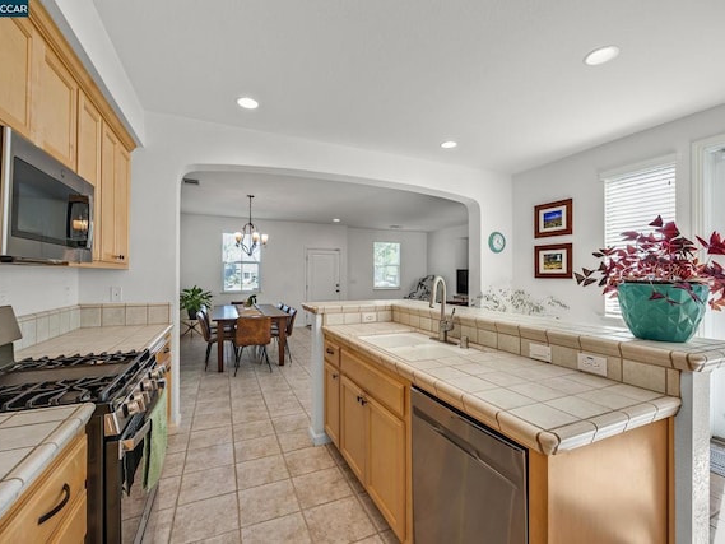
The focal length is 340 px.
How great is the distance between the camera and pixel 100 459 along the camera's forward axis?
112 cm

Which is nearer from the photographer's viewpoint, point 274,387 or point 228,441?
point 228,441

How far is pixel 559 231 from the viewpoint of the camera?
370cm

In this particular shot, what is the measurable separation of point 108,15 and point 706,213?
410 cm

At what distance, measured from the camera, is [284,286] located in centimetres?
797

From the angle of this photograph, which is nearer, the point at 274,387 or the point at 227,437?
the point at 227,437

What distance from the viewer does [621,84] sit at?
7.35 feet

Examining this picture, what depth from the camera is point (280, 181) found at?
4.53 meters

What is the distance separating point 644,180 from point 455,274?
18.7 feet

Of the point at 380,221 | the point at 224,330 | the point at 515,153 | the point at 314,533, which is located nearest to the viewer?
the point at 314,533

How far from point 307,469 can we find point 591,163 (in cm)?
381

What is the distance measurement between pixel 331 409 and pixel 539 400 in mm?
1629

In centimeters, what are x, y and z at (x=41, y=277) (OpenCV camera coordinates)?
(-195, 3, 208)

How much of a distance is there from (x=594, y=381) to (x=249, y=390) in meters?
3.42

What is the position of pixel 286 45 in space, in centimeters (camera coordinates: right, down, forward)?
(-43, -128, 191)

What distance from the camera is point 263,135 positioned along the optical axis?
9.95 feet

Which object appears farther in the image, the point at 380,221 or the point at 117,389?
the point at 380,221

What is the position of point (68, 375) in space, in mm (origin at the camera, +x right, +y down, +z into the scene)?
(-1237, 434, 1438)

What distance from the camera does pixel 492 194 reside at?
4.22m

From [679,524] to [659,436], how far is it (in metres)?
0.29

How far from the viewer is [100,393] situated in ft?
3.84

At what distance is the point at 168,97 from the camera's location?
2473mm

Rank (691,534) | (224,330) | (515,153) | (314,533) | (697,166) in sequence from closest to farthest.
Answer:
(691,534)
(314,533)
(697,166)
(515,153)
(224,330)
